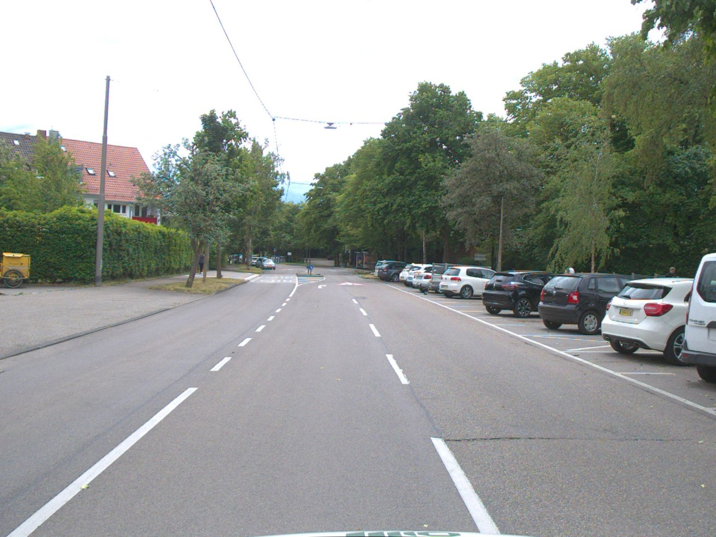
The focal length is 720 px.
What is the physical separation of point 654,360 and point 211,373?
300 inches

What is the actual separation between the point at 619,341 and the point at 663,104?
12.3 m

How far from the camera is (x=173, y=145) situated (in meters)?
31.4

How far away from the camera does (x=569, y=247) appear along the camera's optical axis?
93.1ft

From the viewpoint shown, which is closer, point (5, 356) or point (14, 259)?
point (5, 356)

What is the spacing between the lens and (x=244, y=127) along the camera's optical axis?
44887 millimetres

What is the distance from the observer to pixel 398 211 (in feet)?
178

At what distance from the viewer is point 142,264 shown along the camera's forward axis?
38.8 meters

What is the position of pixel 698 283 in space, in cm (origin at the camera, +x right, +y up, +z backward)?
(474, -19, -1000)

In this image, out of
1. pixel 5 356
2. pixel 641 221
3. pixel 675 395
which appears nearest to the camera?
pixel 675 395

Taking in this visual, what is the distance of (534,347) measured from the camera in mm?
13990

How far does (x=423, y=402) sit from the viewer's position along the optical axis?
8364mm

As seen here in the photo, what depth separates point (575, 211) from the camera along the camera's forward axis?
2697 cm

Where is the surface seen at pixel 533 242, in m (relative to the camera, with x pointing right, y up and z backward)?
(12.30, 1.71, -50.49)

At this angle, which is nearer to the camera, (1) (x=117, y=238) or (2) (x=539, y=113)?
(1) (x=117, y=238)

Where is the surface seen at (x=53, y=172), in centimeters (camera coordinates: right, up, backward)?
(-1648, 493, -3926)

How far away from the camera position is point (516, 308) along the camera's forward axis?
22438mm

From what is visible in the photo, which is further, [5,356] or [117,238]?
[117,238]

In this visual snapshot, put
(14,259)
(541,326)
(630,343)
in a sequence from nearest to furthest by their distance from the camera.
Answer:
(630,343), (541,326), (14,259)

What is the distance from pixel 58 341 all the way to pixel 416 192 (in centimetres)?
4189

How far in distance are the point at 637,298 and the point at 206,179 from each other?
21.5 m

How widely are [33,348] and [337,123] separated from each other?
68.2 feet

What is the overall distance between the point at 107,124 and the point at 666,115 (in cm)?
2172
